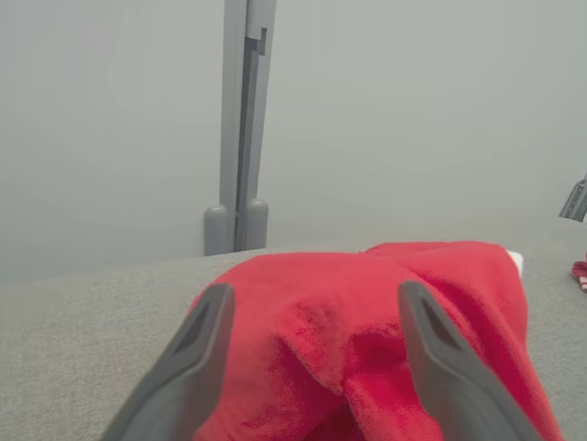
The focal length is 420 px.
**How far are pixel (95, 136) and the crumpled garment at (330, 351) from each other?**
53.8 centimetres

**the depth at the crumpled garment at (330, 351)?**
12.5 centimetres

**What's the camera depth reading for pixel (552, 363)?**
26.9 centimetres

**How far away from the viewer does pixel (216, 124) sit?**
63.2 centimetres

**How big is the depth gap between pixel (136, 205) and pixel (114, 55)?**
10.0 centimetres

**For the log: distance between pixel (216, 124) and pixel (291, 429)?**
54.7 centimetres

